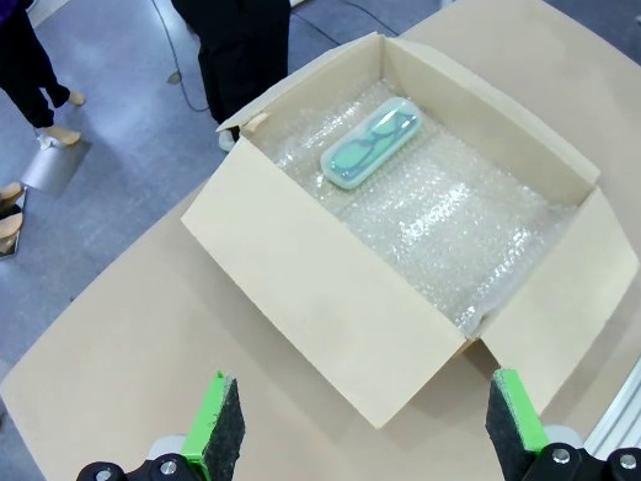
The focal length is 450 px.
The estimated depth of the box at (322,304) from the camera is 45.6 centimeters.
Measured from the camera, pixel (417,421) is 47.0 centimeters away.
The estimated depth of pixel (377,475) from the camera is 44.9 centimeters.
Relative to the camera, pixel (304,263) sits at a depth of 47.0 centimeters.
